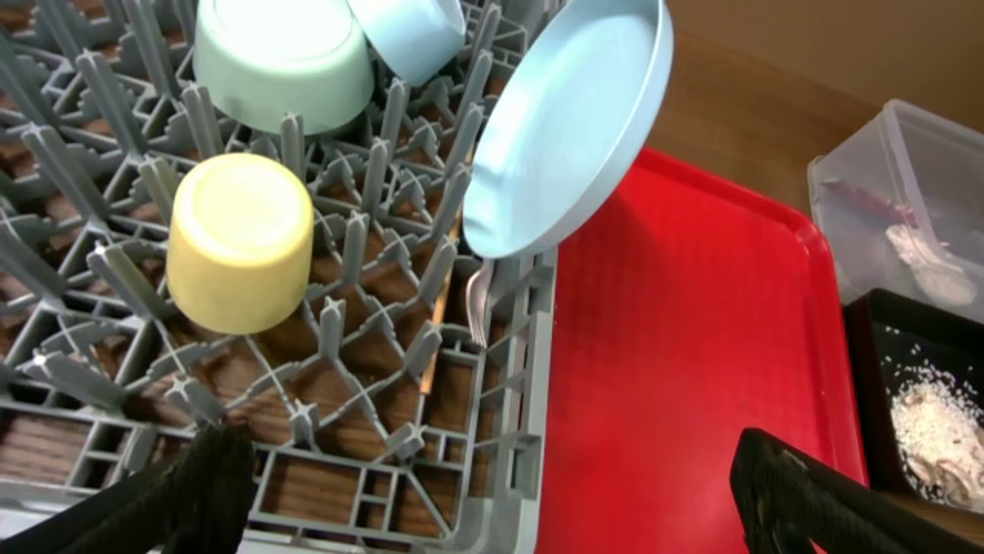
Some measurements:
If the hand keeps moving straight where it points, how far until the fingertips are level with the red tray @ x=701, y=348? Around 0.279m to go.
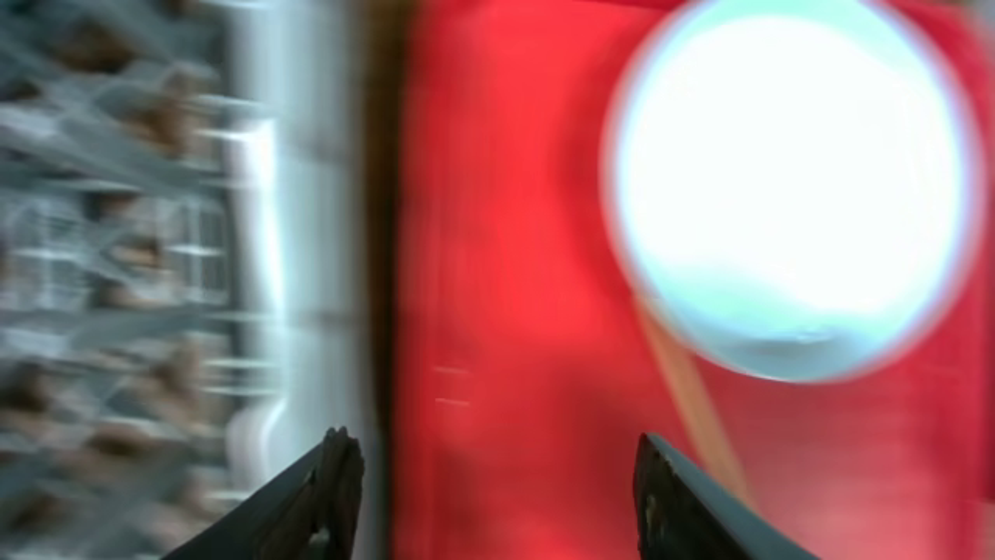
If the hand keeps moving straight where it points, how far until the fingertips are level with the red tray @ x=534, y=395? Around 0.112m to go.
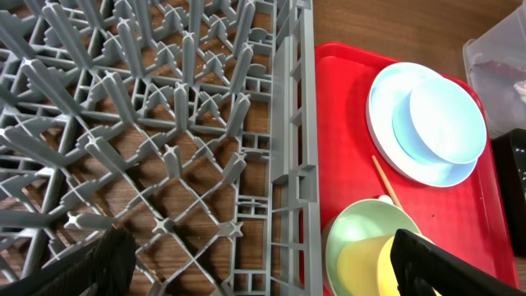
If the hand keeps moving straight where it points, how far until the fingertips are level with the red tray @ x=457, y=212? Around 0.214m to go.
